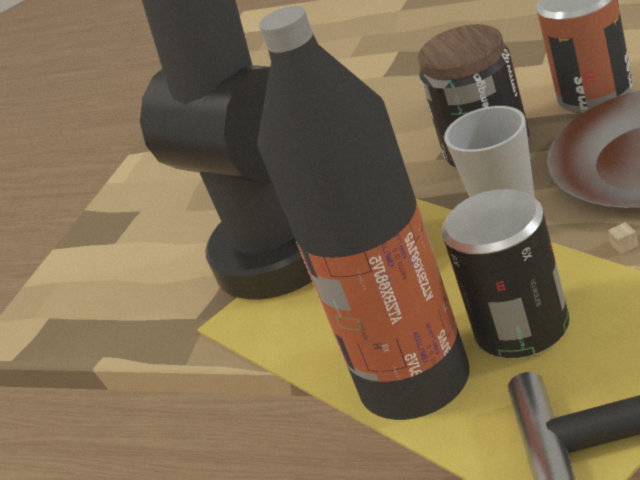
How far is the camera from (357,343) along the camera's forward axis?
0.801 metres

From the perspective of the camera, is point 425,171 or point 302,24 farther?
point 425,171

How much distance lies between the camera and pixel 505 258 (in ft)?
2.596

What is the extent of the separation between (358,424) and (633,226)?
35.14 inches

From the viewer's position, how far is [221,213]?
1.004m

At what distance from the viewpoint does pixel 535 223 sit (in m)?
0.796

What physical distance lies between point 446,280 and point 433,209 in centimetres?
11.0

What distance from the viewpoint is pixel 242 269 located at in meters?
1.000

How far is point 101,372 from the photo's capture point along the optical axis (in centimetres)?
101.4

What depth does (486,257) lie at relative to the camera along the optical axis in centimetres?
79.2

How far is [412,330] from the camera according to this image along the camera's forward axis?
0.791 metres

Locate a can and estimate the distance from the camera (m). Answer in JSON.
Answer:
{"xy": [507, 273], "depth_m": 0.799}

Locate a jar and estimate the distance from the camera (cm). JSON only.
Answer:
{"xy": [466, 76], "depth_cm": 101.6}

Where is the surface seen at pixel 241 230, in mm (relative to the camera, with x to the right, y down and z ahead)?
(-69, -8, 1002)

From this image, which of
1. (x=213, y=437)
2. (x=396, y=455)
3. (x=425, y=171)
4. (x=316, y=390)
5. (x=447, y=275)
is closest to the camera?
(x=316, y=390)

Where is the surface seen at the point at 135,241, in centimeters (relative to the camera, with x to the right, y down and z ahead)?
(-19.1, 0.2, 117.4)

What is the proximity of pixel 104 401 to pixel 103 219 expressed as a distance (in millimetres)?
843

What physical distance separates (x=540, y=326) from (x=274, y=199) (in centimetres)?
27.5

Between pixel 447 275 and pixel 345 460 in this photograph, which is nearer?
pixel 447 275
